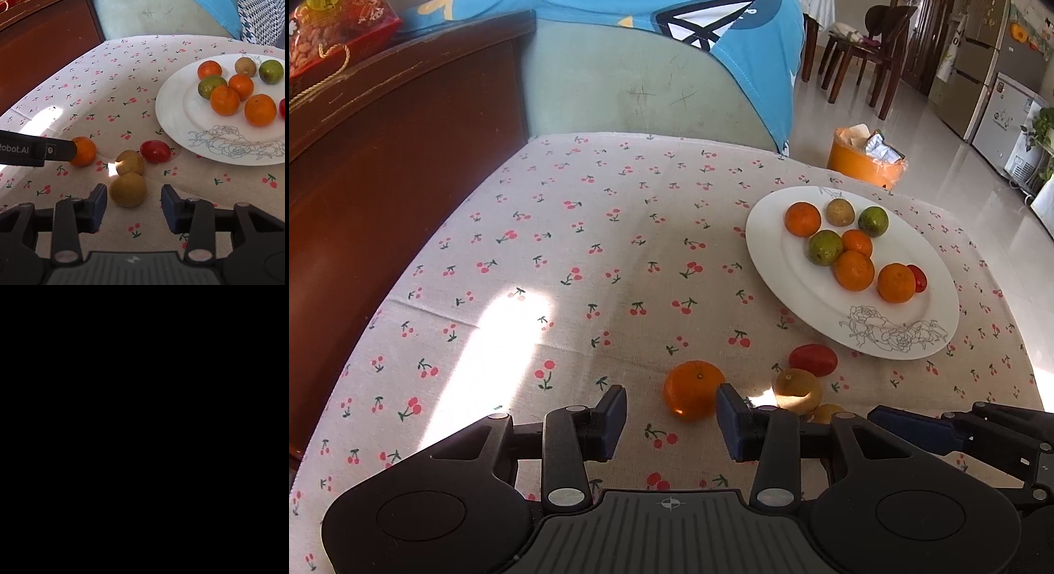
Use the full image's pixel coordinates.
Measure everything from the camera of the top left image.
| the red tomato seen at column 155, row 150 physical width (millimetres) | 29 |
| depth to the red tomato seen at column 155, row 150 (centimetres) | 20.4 |
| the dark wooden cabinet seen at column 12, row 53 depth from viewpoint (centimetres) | 37.3 |
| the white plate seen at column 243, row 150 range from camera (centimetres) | 17.7 |
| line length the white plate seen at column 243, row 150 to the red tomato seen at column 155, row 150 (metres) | 0.078 |
